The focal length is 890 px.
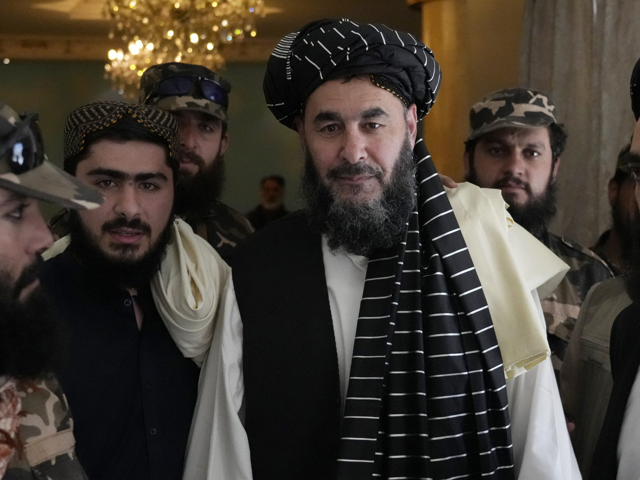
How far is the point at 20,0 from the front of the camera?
31.9ft

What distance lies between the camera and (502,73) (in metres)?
6.08

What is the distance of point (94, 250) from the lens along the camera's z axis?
2.17 m

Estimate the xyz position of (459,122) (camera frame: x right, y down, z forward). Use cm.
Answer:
(108, -91, 694)

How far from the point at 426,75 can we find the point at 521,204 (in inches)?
53.3

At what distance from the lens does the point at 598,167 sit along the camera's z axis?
14.7ft

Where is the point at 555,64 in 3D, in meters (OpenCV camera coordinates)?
(1.28, -0.96, 4.90)

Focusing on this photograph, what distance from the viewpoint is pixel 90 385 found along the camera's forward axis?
81.3 inches

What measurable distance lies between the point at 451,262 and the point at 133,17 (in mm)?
6180

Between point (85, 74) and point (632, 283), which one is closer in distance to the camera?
point (632, 283)

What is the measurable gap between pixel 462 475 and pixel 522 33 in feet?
12.8

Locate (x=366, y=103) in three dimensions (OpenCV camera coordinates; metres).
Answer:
(0.11, -0.31, 2.05)

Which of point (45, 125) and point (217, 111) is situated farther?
point (45, 125)

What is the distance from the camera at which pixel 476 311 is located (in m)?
1.91

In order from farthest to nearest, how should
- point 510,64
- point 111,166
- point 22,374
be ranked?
1. point 510,64
2. point 111,166
3. point 22,374

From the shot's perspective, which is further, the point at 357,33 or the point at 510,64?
the point at 510,64

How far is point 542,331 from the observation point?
1.89 meters

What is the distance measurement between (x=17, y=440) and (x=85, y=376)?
0.51 meters

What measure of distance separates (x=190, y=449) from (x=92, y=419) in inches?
9.5

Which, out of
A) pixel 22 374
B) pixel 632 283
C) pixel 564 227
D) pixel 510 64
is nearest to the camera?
pixel 22 374

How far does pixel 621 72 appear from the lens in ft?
14.5

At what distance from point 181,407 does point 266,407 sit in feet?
0.86

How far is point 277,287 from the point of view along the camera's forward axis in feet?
6.74
